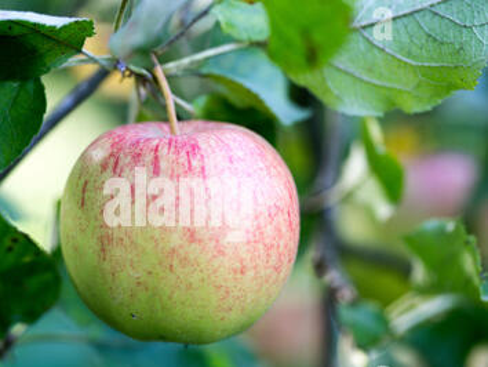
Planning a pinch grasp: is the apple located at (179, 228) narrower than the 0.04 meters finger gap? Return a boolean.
False
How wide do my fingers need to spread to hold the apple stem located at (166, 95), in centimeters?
Around 0.3 centimeters, I'd say.
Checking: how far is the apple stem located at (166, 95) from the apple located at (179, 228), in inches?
Looks like 1.8 inches.
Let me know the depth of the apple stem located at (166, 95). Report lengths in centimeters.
Its depth is about 31.2 centimeters.
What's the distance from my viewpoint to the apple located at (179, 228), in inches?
It's 11.7 inches away.
